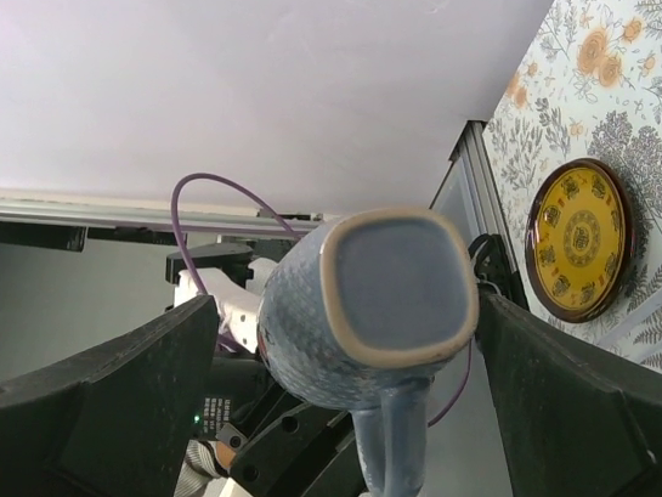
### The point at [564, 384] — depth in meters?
0.087 m

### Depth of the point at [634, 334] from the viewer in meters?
0.392 m

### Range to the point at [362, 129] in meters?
0.770 m

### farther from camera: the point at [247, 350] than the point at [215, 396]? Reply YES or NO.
YES

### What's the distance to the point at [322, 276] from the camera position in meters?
0.128 m

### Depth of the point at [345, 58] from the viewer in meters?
0.657 m

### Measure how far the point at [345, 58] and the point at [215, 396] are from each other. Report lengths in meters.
0.504 m

